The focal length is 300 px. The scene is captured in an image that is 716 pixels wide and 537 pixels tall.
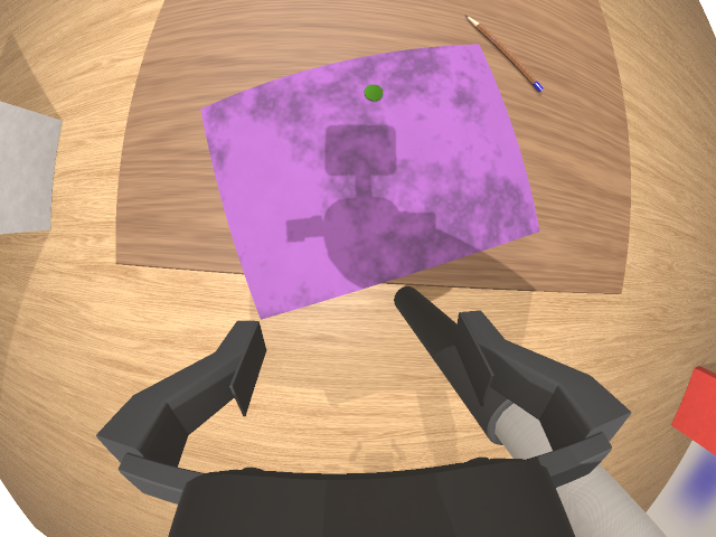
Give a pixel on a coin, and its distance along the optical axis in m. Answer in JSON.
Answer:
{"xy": [374, 92], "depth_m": 0.273}

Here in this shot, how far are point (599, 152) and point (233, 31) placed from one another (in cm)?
49.5

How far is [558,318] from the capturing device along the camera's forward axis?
1.058 metres

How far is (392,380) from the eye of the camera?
103.7cm

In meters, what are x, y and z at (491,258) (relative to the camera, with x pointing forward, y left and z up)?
(0.309, -0.148, 0.010)

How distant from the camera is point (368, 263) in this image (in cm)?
30.0

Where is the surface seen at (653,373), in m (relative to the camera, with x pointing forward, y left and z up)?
(1.206, -1.963, -0.694)

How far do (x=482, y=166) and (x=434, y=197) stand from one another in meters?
0.068

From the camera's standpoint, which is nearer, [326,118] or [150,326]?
[326,118]

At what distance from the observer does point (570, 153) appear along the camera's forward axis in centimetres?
29.8

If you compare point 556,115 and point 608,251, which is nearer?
point 556,115

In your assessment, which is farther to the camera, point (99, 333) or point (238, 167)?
point (99, 333)

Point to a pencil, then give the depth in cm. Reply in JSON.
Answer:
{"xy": [507, 54], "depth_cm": 26.8}

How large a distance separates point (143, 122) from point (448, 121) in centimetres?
34.7

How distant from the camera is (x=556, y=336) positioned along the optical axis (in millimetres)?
1070

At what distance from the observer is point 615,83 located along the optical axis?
28.6 cm

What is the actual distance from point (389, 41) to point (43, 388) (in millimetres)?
2207

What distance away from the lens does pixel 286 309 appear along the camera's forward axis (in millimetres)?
301

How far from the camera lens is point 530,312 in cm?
104.1
